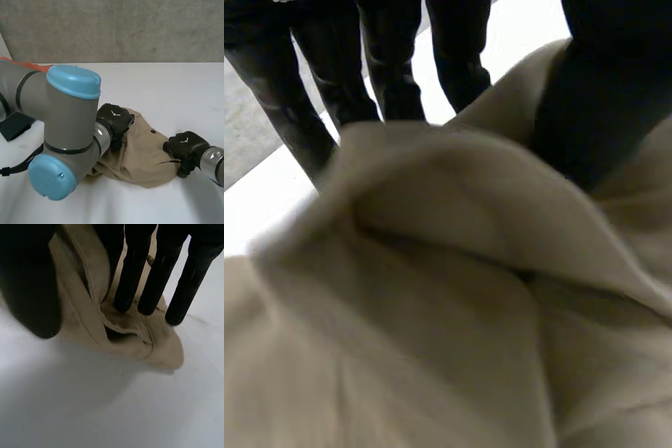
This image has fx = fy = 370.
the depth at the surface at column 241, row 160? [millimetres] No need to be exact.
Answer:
630mm
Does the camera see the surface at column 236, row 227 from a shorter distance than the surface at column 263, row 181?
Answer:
yes
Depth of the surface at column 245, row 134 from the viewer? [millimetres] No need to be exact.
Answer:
626mm
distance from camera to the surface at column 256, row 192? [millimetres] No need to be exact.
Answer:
561mm
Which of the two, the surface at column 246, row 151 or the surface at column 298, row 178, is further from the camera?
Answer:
the surface at column 246, row 151
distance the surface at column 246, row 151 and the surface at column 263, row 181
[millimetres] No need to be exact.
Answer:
94mm
